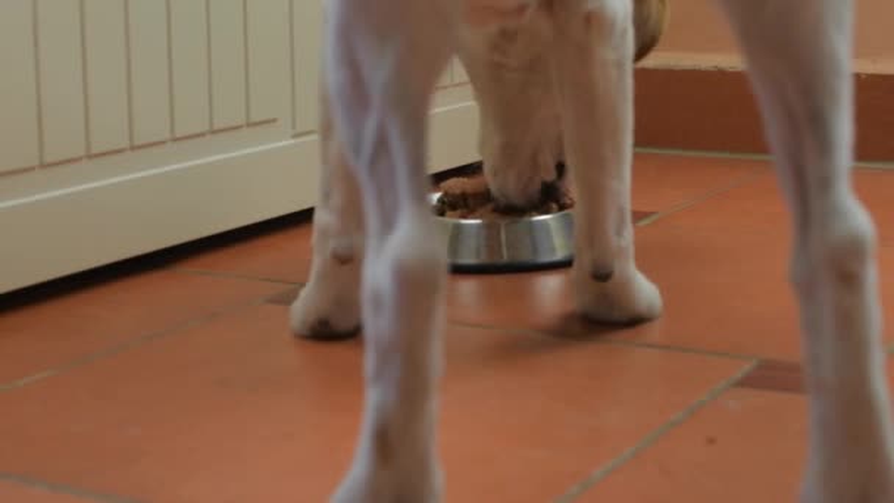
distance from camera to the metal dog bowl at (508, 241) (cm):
214.3
